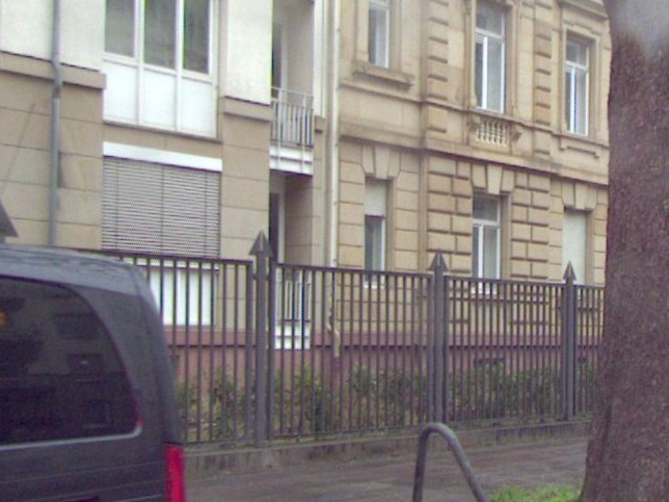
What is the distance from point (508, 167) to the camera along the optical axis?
845 inches

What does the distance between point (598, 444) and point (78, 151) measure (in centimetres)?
1033

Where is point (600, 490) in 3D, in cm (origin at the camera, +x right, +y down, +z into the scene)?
(184, 157, 689)

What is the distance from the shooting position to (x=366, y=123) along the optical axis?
18947 millimetres

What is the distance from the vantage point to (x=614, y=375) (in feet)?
22.7

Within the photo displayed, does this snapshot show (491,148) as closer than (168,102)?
No

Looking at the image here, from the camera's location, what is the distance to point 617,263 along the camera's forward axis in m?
6.85

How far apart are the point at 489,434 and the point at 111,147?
284 inches

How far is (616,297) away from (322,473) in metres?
3.79

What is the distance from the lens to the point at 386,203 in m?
19.7

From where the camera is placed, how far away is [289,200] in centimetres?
1870

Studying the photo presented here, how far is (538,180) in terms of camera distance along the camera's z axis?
22111mm

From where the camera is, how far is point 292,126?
18203 millimetres

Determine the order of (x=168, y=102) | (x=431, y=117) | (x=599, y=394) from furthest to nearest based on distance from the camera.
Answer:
(x=431, y=117), (x=168, y=102), (x=599, y=394)

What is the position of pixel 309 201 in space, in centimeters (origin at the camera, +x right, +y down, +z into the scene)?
(-41, -84, 1828)

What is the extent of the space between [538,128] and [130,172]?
9893mm

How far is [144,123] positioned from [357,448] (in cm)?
729

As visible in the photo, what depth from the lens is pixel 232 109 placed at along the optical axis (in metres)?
17.1

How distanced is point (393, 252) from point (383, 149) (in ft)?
6.09

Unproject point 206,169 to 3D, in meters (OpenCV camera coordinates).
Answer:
(-2.03, -1.23, 16.81)

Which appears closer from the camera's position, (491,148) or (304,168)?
(304,168)

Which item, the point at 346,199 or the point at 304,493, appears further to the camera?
the point at 346,199

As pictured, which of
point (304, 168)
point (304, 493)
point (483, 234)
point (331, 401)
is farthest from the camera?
point (483, 234)
